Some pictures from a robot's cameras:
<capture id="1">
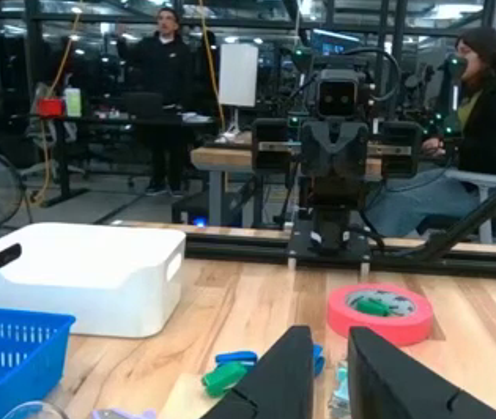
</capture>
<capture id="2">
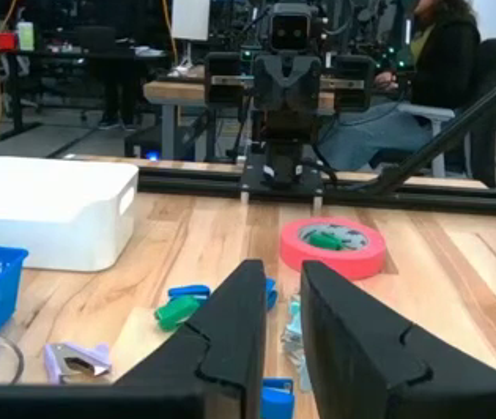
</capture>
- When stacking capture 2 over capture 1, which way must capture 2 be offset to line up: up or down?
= down
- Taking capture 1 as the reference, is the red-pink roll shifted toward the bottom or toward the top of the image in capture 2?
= toward the top
